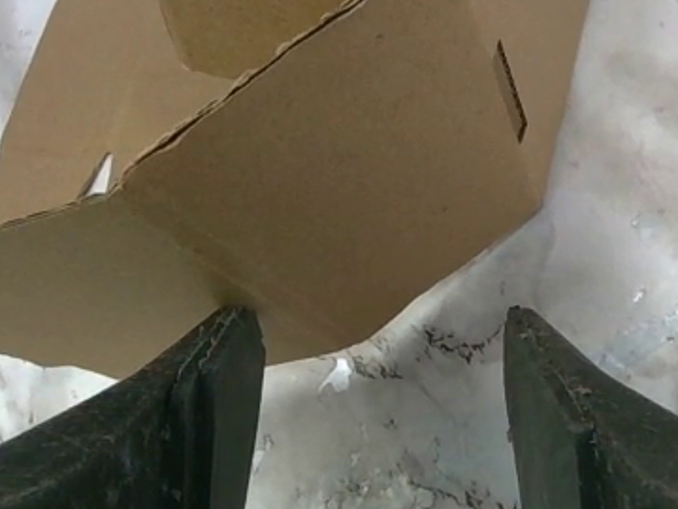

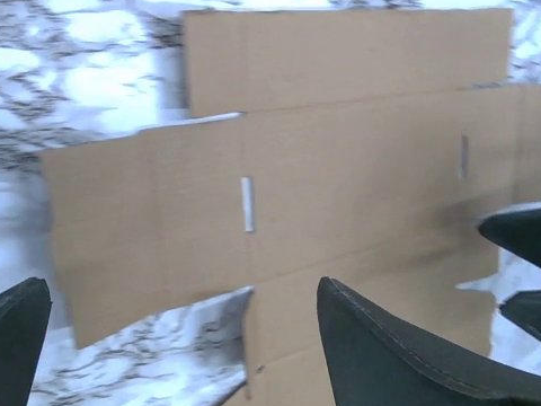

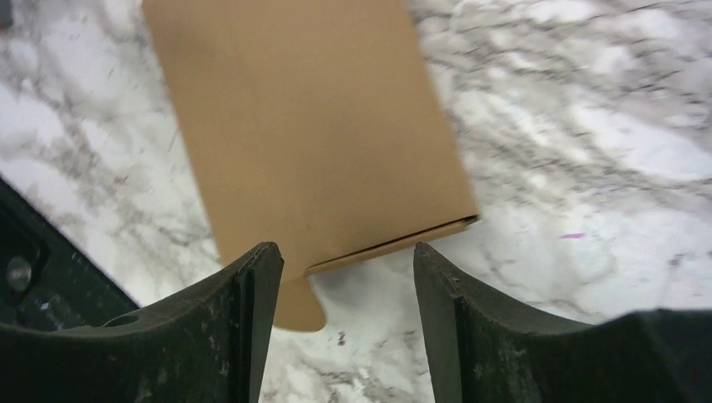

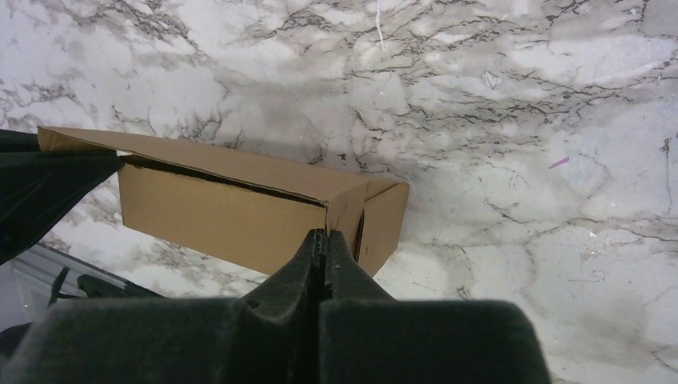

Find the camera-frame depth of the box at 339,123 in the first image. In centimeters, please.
~11.2 cm.
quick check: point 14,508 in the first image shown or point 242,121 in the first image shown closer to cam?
Point 14,508 in the first image shown.
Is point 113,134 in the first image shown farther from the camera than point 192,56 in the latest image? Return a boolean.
False
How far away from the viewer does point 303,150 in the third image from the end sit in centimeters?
~27.4 cm.
